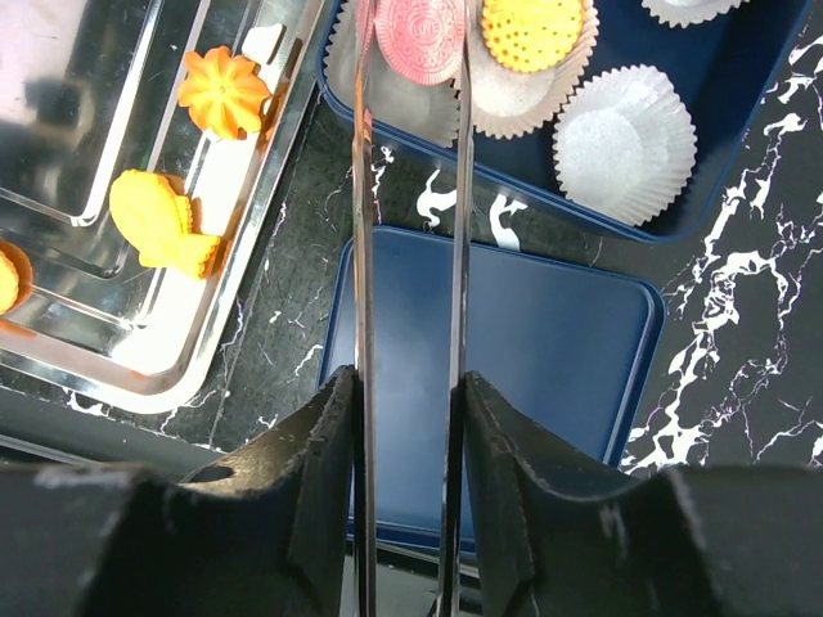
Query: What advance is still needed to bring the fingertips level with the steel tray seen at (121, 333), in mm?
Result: 91 millimeters
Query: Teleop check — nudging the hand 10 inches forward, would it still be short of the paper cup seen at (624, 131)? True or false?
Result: False
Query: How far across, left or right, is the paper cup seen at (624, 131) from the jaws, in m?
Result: Right: 0.112 meters
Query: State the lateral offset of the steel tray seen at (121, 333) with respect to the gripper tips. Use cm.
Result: Left: 16.3 centimeters
